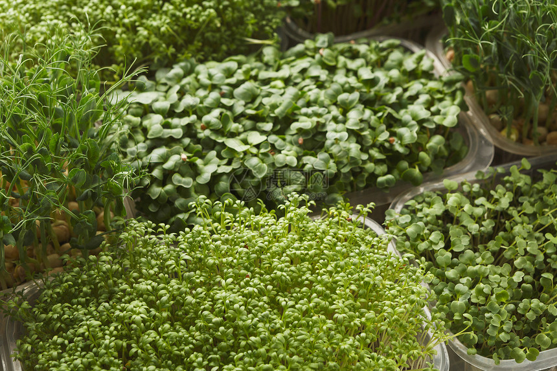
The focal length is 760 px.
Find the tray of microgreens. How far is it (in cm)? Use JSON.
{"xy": [296, 125], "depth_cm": 32.2}
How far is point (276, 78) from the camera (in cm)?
34.6
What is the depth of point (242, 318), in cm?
25.8
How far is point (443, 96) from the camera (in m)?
0.347
